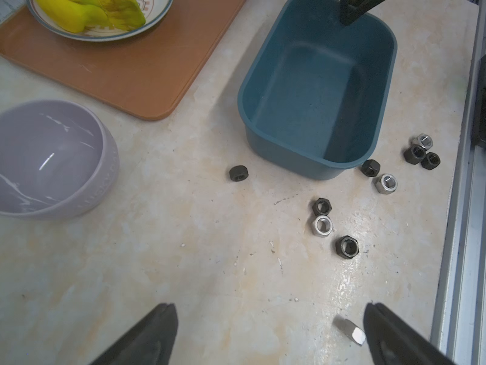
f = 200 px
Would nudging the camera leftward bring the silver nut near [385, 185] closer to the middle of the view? no
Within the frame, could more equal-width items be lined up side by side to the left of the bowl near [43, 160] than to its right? no
